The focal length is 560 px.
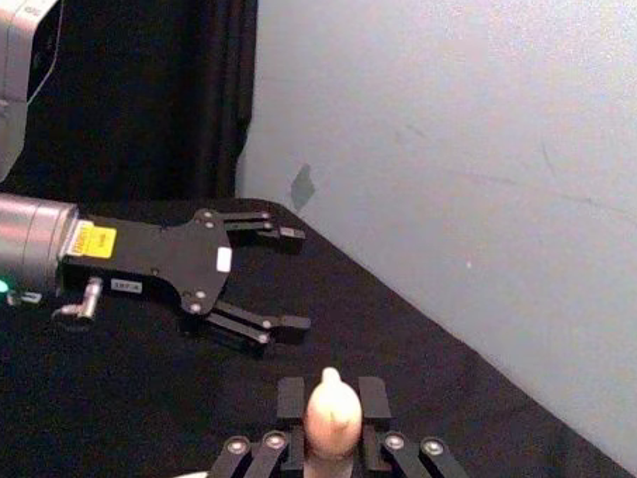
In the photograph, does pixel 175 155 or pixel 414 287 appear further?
pixel 175 155

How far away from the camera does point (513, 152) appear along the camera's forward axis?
494 millimetres

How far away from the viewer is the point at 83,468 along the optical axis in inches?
13.59

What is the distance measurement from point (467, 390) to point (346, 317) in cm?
14.4

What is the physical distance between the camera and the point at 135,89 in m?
0.895

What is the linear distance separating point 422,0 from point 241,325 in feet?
1.385

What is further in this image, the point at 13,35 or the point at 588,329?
the point at 588,329

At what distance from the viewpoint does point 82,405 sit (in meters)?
0.397

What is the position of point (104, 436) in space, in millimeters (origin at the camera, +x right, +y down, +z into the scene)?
(-145, 134, 374)

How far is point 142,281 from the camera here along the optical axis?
1.073ft

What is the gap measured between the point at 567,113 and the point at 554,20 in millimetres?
77

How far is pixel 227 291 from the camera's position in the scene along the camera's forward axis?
0.592 meters

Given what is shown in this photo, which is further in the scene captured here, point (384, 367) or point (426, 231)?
point (426, 231)

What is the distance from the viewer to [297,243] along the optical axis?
0.388m

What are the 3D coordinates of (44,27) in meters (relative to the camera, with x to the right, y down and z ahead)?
(-0.117, -0.091, 0.230)

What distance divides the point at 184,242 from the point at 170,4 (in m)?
0.668

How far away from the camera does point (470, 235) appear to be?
1.798 ft

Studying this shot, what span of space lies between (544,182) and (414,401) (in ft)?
0.701

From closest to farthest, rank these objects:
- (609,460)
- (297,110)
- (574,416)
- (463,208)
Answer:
1. (609,460)
2. (574,416)
3. (463,208)
4. (297,110)

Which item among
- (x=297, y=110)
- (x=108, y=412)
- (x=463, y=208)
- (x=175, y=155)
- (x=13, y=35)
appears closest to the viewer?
(x=13, y=35)

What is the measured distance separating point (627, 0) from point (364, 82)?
324 millimetres

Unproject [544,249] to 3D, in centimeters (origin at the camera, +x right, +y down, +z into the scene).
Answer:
(19.3, 0.9, 47.6)

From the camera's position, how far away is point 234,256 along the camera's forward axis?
2.269 ft
